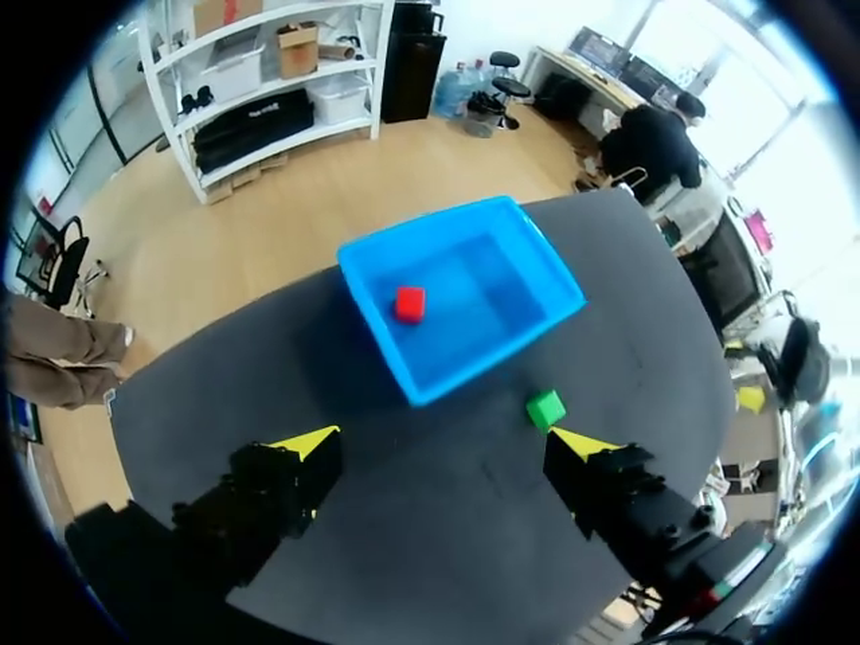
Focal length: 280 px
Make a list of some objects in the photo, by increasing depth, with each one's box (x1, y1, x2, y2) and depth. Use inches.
1. green cube: [527, 390, 566, 434], 11.3 in
2. red cube: [395, 286, 425, 324], 11.4 in
3. blue plastic bin: [337, 196, 586, 406], 14.0 in
4. cardboard box: [207, 179, 234, 206], 41.8 in
5. cardboard box: [231, 163, 262, 189], 43.8 in
6. white metal shelf: [200, 112, 372, 188], 45.7 in
7. large water bottle: [433, 62, 469, 118], 54.6 in

